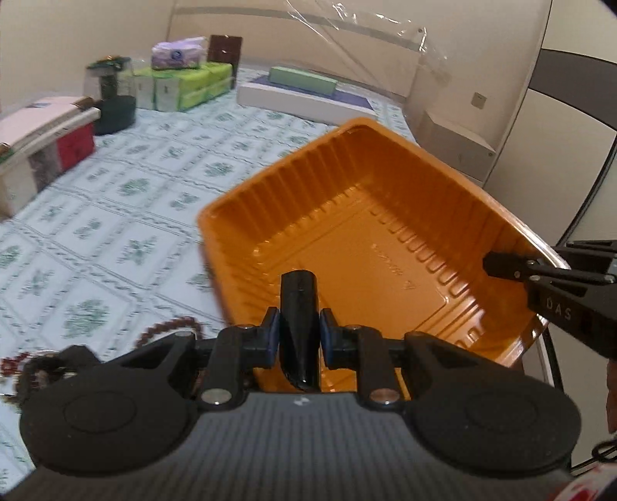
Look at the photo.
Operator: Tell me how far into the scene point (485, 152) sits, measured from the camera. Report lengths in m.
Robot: 1.237 meters
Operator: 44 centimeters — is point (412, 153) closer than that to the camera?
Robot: yes
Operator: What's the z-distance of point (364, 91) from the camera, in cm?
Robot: 130.4 centimeters
